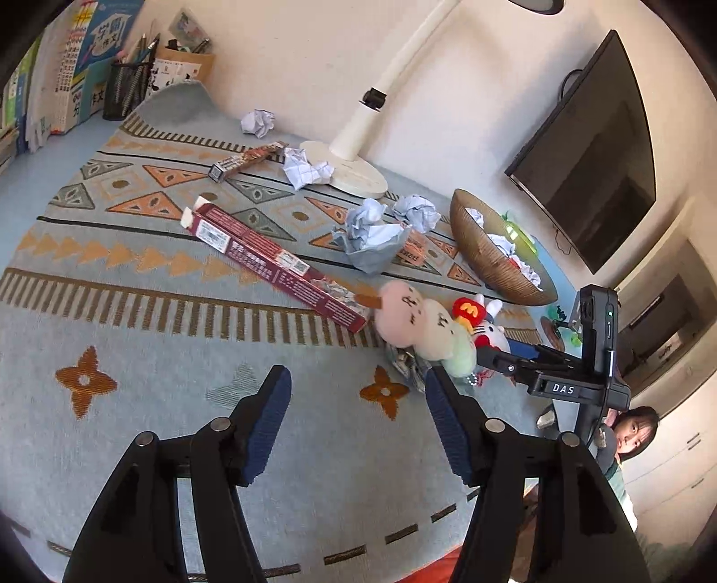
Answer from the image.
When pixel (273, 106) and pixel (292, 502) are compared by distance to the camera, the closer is pixel (292, 502).
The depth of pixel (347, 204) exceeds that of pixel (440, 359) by 148 millimeters.
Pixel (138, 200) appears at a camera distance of 179 millimeters.
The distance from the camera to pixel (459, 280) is 375 millimeters.
